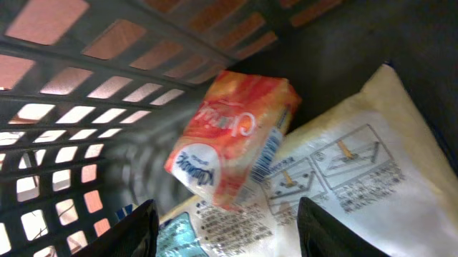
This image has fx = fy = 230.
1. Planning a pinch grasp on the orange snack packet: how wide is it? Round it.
About 0.05 m, judging by the image.
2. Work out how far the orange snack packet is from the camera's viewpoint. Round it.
Its depth is about 0.12 m.
